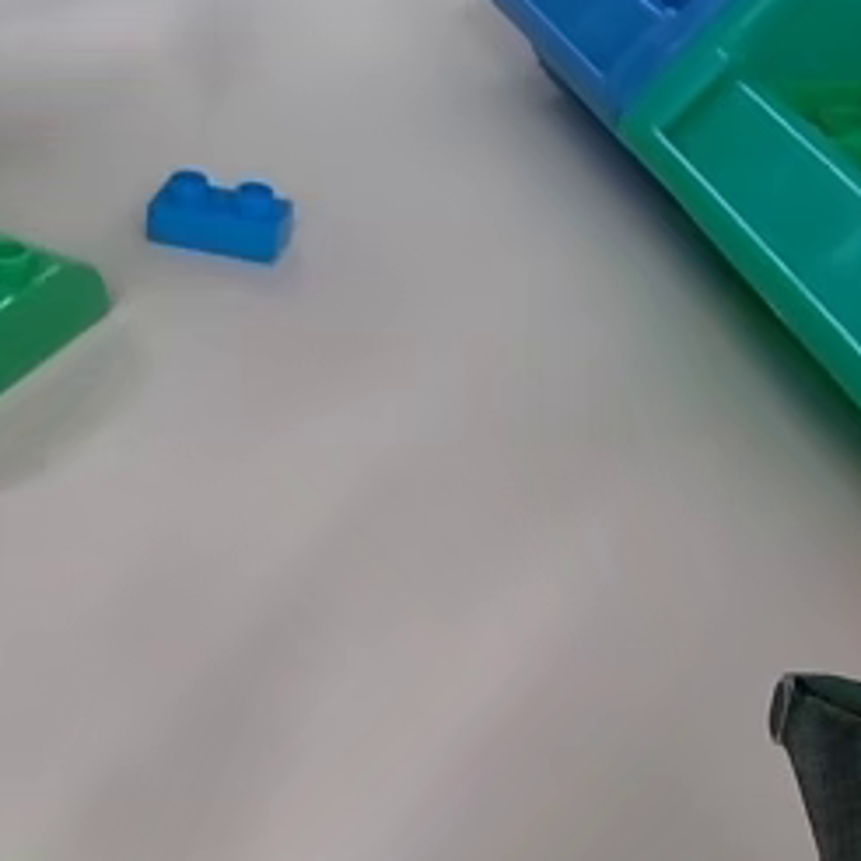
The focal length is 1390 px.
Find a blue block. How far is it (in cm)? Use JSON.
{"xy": [243, 218], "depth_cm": 30.7}
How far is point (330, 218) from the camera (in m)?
0.330
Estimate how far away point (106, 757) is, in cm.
20.5
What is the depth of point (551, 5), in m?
0.349
